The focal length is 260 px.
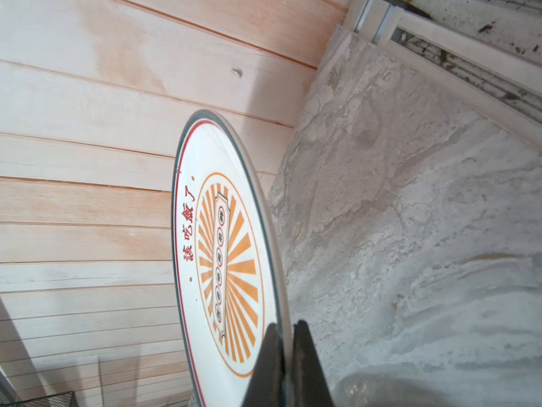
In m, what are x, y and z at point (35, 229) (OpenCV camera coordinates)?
(-0.285, 0.028, 0.336)

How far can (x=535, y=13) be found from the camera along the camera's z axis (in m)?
0.128

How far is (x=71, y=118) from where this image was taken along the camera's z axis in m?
0.254

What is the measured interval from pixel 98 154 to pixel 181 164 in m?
0.158

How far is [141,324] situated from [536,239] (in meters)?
0.616

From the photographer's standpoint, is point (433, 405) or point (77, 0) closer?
point (433, 405)

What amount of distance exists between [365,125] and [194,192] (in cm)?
13.2

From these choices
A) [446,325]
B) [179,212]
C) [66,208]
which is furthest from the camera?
[66,208]

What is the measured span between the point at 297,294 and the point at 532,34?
0.826 ft

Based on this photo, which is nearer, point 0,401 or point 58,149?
point 58,149

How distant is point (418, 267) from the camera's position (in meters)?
0.147

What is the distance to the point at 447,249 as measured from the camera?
132 mm

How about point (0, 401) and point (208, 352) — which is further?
point (0, 401)

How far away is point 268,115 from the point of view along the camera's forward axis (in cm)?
29.2

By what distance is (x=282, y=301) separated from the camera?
0.080 m

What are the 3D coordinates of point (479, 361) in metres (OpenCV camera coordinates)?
(0.096, 0.068, 0.118)

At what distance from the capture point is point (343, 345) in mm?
204

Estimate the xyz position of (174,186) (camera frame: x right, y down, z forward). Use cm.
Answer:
(-7.3, -1.3, 20.4)

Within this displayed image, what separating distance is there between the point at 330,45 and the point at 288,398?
246 mm

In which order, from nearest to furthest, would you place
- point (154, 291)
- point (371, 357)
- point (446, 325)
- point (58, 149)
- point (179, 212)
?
point (446, 325) < point (371, 357) < point (179, 212) < point (58, 149) < point (154, 291)

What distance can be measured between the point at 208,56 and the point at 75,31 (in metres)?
0.101

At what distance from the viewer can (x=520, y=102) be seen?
118 mm

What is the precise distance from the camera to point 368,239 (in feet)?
0.599
